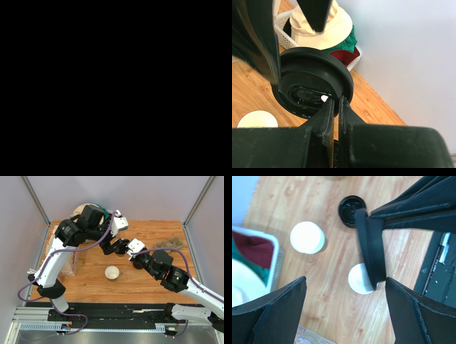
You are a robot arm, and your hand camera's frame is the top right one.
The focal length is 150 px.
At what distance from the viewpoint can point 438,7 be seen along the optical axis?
19.65 inches

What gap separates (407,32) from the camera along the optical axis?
0.58 metres

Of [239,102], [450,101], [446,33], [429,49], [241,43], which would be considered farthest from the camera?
[450,101]

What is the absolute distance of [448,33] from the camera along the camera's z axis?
515 mm

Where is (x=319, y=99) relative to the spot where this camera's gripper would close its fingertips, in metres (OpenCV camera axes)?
(-0.016, -0.001, 0.000)

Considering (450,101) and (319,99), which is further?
(450,101)

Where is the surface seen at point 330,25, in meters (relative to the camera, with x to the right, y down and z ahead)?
(-0.049, -0.209, 0.534)

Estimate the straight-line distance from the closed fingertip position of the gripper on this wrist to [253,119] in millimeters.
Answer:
317

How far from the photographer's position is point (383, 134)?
0.110ft

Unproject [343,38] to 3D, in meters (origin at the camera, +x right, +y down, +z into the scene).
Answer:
(-0.002, -0.168, 0.550)

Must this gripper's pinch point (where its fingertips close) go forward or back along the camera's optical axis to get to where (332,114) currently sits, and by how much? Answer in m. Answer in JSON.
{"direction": "back", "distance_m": 0.050}

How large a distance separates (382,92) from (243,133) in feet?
2.51

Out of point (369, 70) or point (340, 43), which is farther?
point (369, 70)

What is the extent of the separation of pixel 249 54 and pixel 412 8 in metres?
0.59

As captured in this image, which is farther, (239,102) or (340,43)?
(340,43)

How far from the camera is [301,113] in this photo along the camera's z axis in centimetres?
16.5

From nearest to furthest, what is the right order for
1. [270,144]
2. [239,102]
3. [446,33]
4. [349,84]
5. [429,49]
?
[270,144]
[349,84]
[239,102]
[446,33]
[429,49]

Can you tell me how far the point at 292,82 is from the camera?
13.5 centimetres

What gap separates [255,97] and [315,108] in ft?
1.32

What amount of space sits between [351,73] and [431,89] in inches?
13.91

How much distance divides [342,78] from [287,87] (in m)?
0.05

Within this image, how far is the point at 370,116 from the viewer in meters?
0.68

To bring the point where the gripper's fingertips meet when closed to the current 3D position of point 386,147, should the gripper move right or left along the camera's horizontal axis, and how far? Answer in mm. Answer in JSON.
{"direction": "right", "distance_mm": 18}

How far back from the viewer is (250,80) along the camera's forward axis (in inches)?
19.18

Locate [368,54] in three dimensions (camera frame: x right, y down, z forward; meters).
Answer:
(0.115, -0.139, 0.712)

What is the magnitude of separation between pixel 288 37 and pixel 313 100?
459 mm

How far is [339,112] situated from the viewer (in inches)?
3.99
